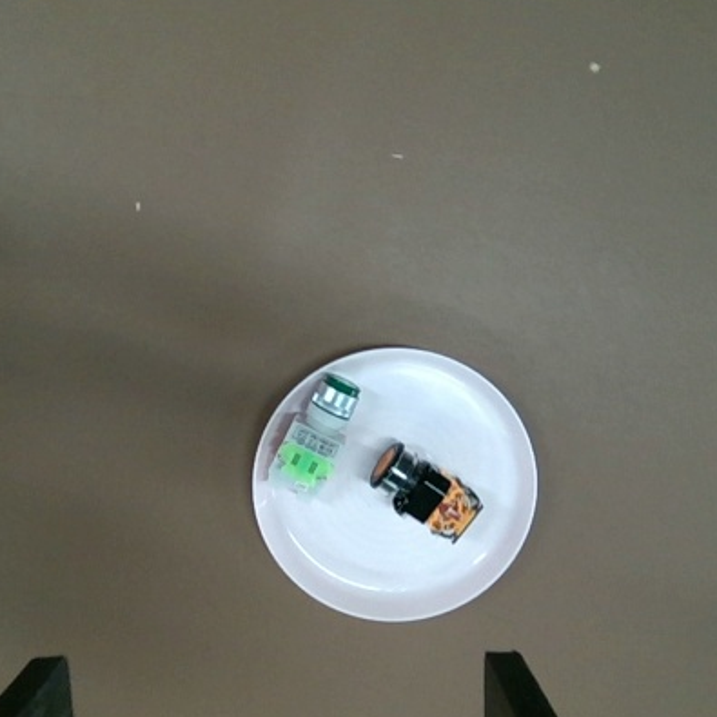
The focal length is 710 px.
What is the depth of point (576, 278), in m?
0.447
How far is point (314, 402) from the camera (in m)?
0.448
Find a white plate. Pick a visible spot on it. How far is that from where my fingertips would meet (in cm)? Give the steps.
Where the fingertips would meet: pixel (277, 667), depth ≈ 16.4 cm
White plate: pixel (362, 558), depth ≈ 48.3 cm
Forward = object depth − fingertip depth = 48.3 − 16.4 = 31.9 cm
Right of the fingertips ≈ 3.7 cm
Down from the fingertips ≈ 4.1 cm
Distance = √(forward² + right² + down²) = √(31.9² + 3.7² + 4.1²) = 32.4 cm
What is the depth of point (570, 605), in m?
0.486
